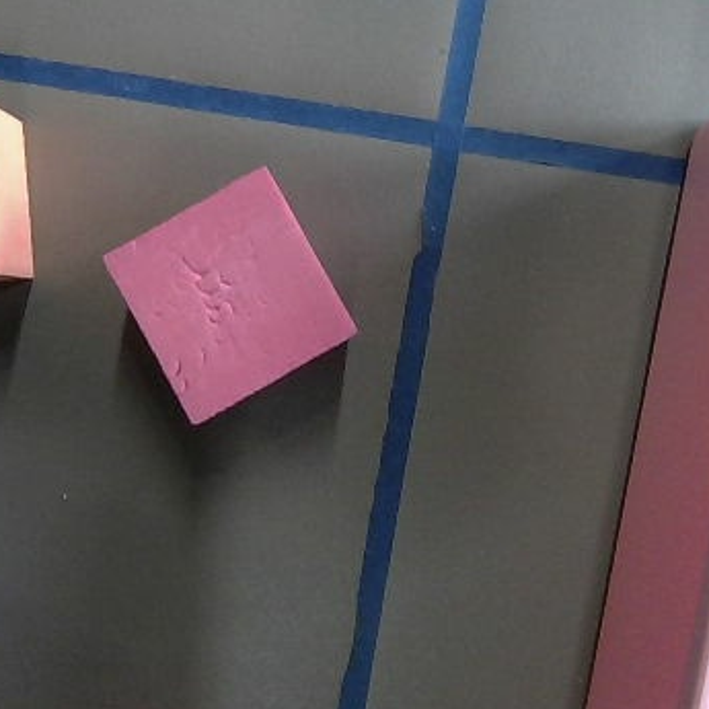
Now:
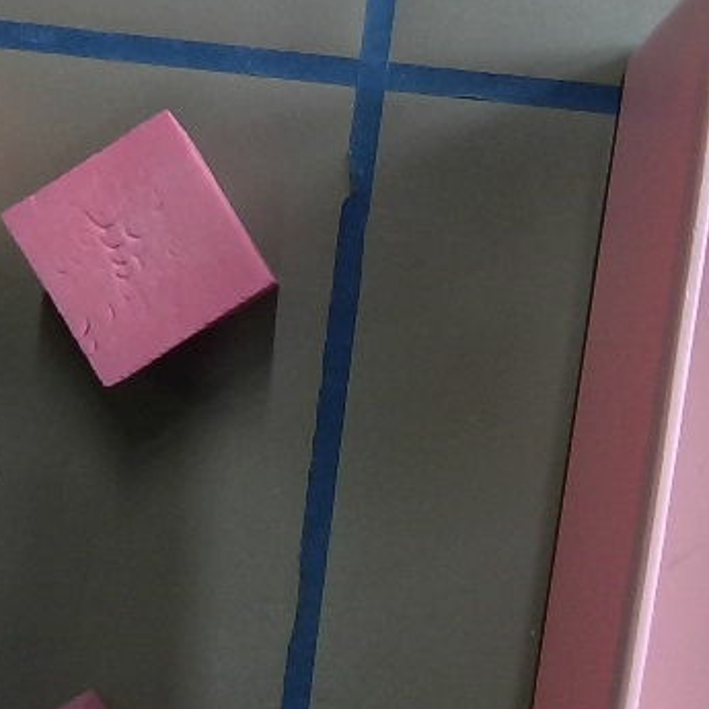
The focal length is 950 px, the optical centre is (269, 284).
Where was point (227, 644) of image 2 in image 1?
[283, 677]
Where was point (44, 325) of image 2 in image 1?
[123, 360]
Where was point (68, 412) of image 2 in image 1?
[141, 444]
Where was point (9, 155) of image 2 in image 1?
[97, 195]
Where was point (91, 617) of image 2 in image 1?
[153, 644]
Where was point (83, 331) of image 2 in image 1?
[175, 372]
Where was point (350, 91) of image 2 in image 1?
[426, 151]
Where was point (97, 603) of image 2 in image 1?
[159, 630]
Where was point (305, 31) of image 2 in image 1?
[386, 93]
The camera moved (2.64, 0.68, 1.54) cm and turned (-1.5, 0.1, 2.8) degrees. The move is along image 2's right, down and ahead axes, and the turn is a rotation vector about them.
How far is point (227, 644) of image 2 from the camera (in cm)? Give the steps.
Same point in image 1: (283, 677)
Lens distortion: small
Without the rotation = (283, 677) rotated by (1.5, -0.1, -2.8) degrees = (300, 647)
Shift in x = 300 - 227 = 73 px
Pixels from centre = 300 - 269 = 31 px
Depth = (focal length · move right - pixels from centre · move ahead) / shift = (950 · 2.64 - 31 · 1.54) / 73 = (2508 - 47.74) / 73 = 2460.26 / 73 = 33.7 cm
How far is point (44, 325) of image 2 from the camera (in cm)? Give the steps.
Same point in image 1: (123, 360)
Lens distortion: small
Without the rotation = (123, 360) rotated by (1.5, -0.1, -2.8) degrees = (125, 342)
Shift in x = 125 - 44 = 81 px
Pixels from centre = 125 - 269 = -144 px
Depth = (focal length · move right - pixels from centre · move ahead) / shift = (950 · 2.64 - (-144) · 1.54) / 81 = (2508 - (-221.76)) / 81 = 2729.76 / 81 = 33.7 cm
